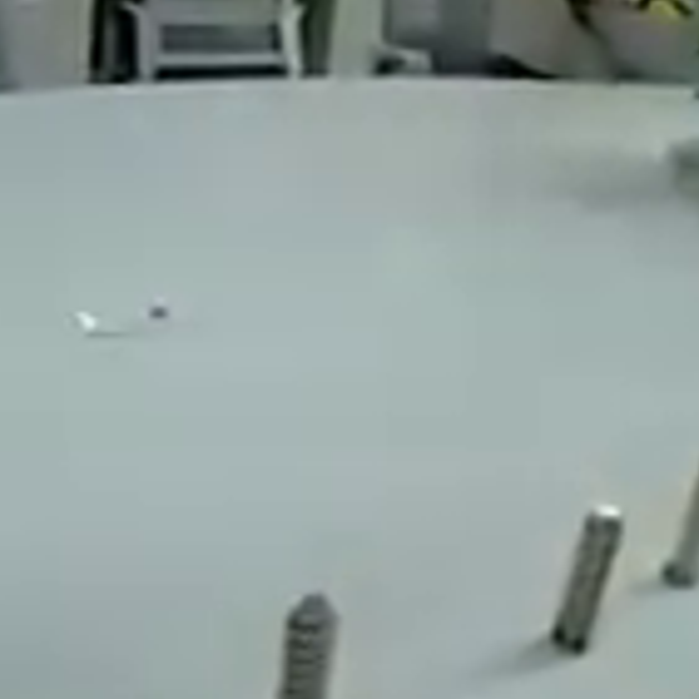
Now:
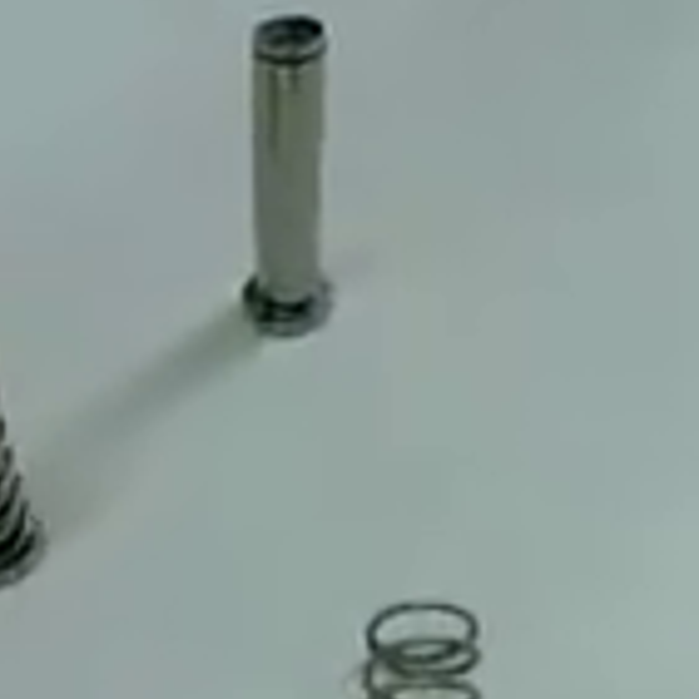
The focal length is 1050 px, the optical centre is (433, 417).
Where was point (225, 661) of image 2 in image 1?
[670, 693]
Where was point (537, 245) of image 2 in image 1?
out of view
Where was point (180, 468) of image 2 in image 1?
[645, 628]
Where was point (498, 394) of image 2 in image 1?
out of view
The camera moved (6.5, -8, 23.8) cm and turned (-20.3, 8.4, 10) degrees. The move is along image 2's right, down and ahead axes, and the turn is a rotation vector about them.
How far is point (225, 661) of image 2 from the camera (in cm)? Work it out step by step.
Match in image 1: (670, 693)
Lens distortion: too large to triangulate
Depth ≈ 14.6 cm
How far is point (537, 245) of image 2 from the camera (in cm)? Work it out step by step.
Match in image 1: out of view, so can't triangulate
Depth ≈ 21.8 cm
